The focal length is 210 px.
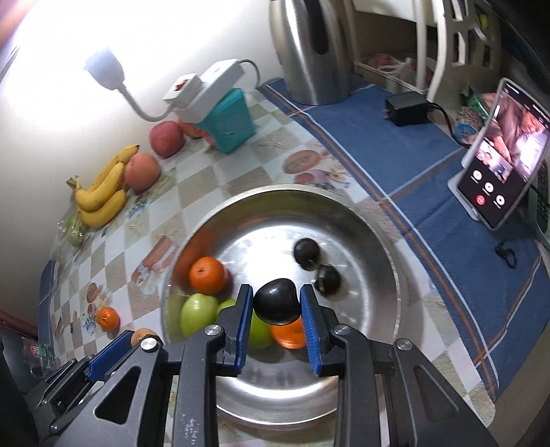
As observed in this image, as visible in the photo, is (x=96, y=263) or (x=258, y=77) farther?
(x=258, y=77)

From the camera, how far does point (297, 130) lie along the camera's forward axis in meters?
0.30

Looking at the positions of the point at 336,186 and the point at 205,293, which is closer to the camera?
the point at 205,293

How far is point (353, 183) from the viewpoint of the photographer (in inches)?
9.16

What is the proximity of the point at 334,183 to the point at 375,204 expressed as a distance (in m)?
0.06

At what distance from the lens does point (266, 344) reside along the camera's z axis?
166mm

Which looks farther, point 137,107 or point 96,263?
point 96,263

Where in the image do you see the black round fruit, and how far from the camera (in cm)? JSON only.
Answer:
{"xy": [276, 305], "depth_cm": 11.4}

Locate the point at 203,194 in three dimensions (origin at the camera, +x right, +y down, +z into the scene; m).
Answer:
(-0.103, -0.061, 0.290)

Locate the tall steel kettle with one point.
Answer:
[309,52]

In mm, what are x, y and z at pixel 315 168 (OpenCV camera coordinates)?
(53, -87, 256)

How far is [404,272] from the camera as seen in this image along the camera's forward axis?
17.5cm

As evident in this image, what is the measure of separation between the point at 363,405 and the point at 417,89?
19.58 inches

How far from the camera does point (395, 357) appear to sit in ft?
0.20

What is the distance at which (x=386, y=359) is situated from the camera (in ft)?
0.21

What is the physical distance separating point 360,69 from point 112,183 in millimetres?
628

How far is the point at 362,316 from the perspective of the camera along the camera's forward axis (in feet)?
0.56

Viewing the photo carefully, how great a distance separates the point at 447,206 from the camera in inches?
7.34

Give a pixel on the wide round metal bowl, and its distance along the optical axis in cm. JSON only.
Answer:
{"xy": [385, 275], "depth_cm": 16.0}

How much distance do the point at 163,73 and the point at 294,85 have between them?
0.28m
